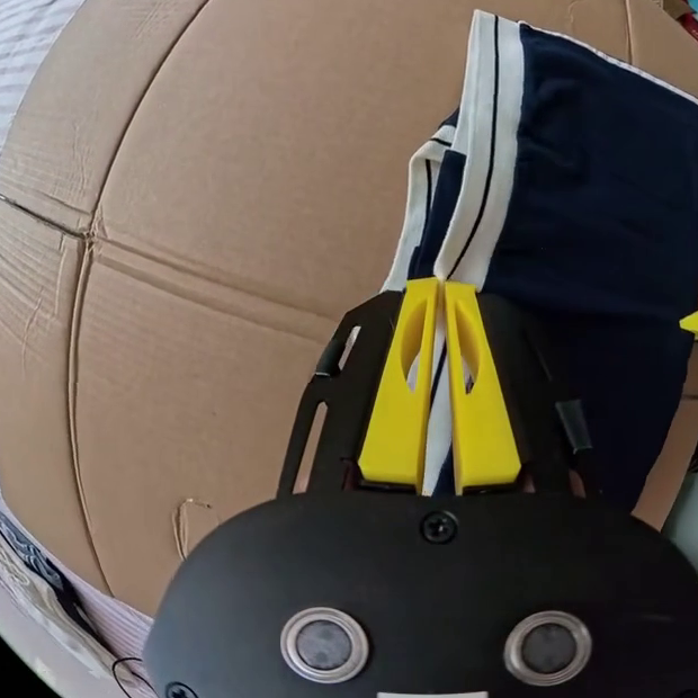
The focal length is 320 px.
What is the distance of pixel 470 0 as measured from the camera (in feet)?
0.631

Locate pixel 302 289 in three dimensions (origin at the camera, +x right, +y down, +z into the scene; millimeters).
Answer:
(-39, -48, 261)

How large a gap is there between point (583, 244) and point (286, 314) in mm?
269

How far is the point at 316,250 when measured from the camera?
255mm

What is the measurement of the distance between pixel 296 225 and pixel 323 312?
0.076 m

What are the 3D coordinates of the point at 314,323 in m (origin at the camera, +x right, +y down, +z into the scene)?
(-0.029, -0.020, 0.266)

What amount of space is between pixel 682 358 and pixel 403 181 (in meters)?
0.367

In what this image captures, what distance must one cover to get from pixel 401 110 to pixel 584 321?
0.847 feet

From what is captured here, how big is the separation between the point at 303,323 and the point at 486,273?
156 millimetres

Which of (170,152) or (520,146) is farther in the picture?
(170,152)

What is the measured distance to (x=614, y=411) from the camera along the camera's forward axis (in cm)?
24.9

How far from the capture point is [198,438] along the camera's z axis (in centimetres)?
29.1

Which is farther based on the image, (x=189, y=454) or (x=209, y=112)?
(x=189, y=454)

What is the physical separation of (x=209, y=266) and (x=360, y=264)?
132 millimetres

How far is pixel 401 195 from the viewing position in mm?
242

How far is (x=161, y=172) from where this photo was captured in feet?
0.816

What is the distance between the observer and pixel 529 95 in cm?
19.4

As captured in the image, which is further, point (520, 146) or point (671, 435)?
point (671, 435)

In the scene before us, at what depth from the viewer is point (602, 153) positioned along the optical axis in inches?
7.86

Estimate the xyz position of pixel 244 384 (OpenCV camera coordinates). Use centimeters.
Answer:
(-9.2, 3.3, 27.9)

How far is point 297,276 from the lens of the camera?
0.851ft
